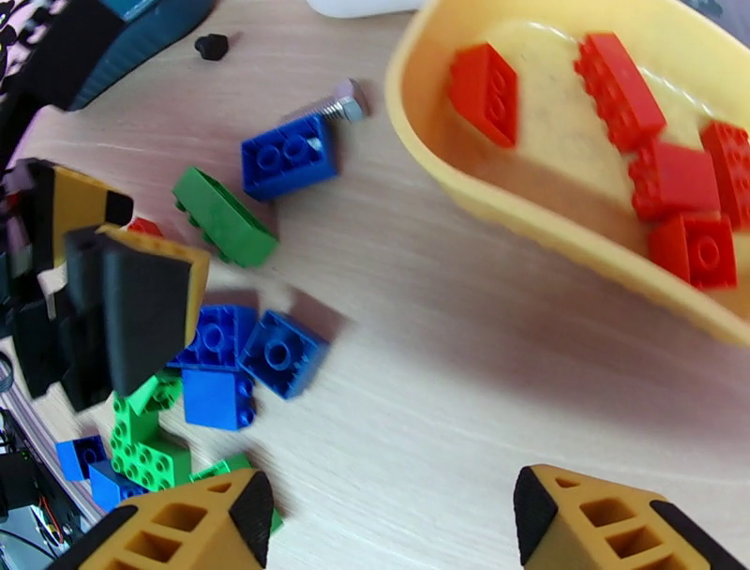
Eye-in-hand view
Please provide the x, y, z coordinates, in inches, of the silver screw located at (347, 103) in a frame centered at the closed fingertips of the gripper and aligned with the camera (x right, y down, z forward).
[-0.9, -5.8, 3.8]

